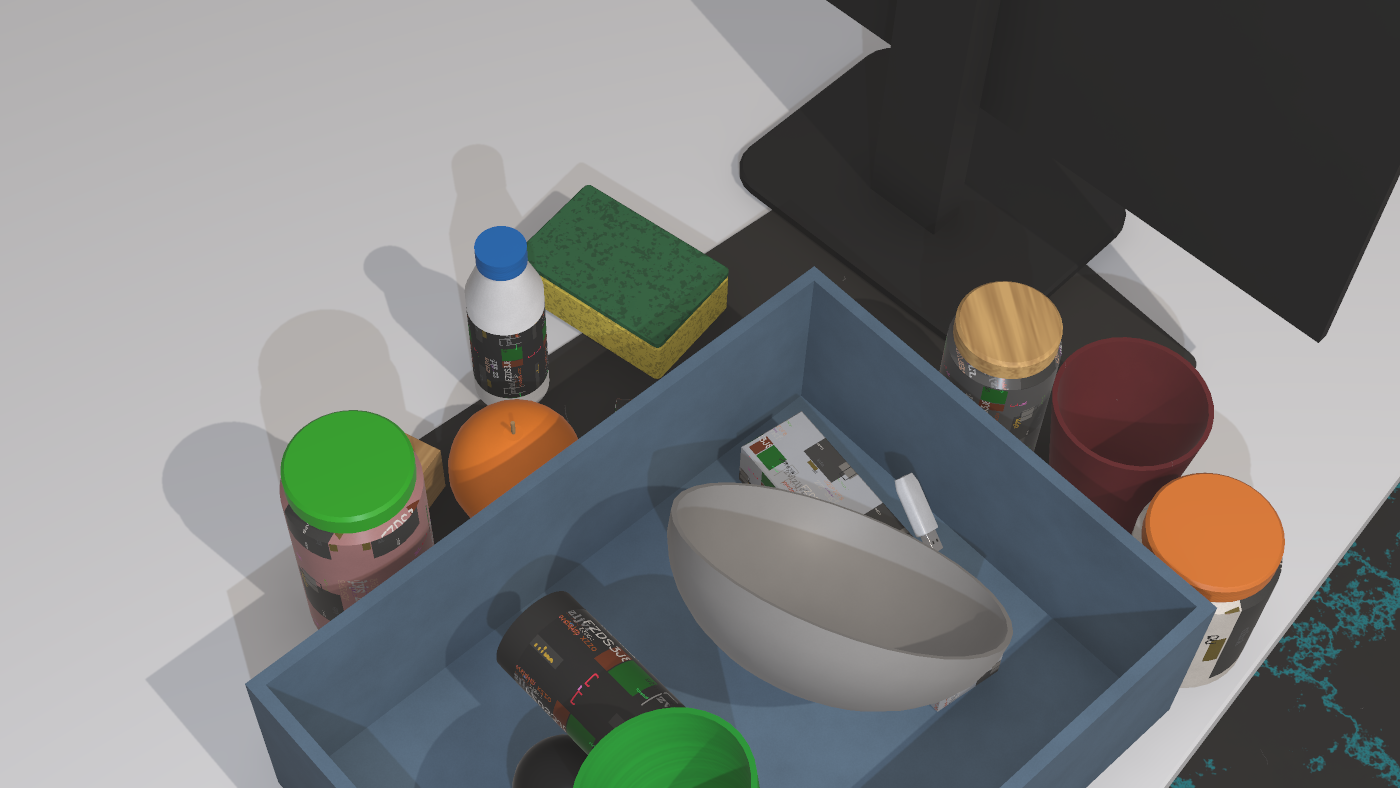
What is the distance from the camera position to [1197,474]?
1.15 meters

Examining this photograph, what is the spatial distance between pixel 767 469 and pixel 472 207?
0.30m

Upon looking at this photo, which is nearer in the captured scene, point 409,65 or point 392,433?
point 392,433

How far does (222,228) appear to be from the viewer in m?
1.38

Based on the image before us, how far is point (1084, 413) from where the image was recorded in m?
1.25

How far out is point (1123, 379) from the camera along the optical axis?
4.055 feet

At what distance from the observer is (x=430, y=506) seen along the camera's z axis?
4.128ft

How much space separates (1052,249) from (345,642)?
545 mm

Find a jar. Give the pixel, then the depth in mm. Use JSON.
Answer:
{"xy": [352, 507], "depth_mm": 1083}

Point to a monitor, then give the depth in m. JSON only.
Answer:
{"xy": [1122, 106], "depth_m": 1.203}

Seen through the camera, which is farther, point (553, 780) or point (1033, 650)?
point (1033, 650)

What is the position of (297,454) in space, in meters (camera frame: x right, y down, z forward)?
(-0.210, 0.032, 1.101)

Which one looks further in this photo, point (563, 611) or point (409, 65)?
point (409, 65)

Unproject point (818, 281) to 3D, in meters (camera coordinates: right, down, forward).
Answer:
(0.068, -0.065, 1.210)

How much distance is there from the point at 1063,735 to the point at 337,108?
2.241 feet

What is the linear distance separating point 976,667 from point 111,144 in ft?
2.34

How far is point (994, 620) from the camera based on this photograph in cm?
112.7

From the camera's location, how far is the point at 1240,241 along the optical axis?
1200mm

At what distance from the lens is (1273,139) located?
113.1 centimetres
